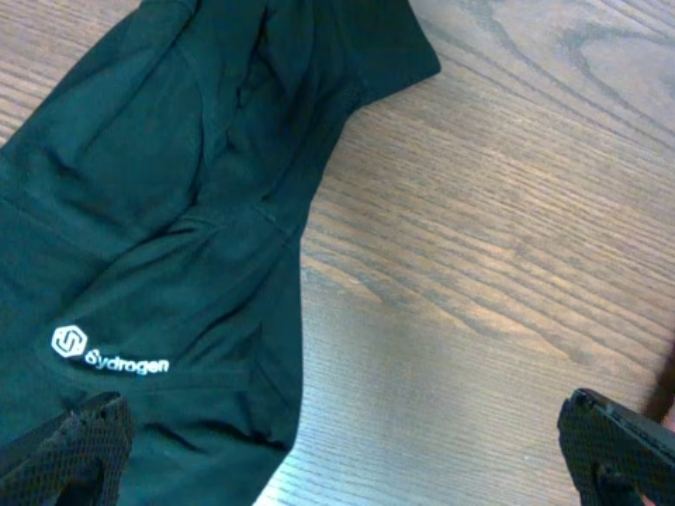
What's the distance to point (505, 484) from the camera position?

35.1 cm

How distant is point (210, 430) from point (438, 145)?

26.9 cm

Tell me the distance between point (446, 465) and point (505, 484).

5.1 cm

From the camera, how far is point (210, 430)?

31.9 cm

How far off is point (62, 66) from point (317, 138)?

18.6 cm

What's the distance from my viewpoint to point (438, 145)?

35.5 cm

